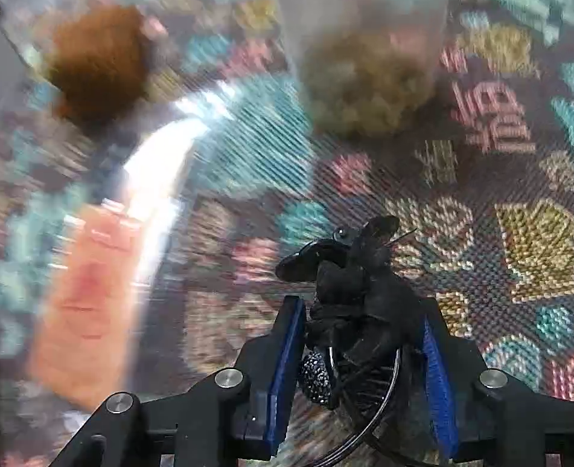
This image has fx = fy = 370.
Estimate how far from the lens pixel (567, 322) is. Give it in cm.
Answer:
roughly 13.4 cm
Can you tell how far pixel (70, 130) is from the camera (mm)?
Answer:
roughly 271 mm
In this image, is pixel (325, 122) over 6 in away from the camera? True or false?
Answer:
true
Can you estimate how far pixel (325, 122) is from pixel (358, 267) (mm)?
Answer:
roughly 110 mm
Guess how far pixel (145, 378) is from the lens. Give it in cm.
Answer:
roughly 17.3 cm
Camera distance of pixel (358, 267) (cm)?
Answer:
roughly 12.5 cm
